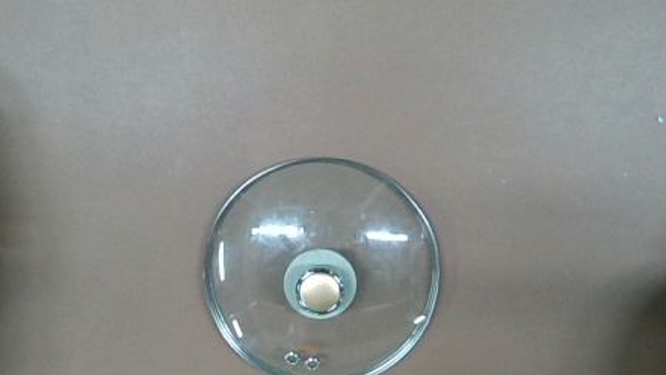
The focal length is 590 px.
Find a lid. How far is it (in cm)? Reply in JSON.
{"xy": [320, 251], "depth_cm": 57.2}
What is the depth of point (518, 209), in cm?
58.9
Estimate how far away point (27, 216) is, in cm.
61.1
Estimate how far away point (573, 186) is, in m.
0.583
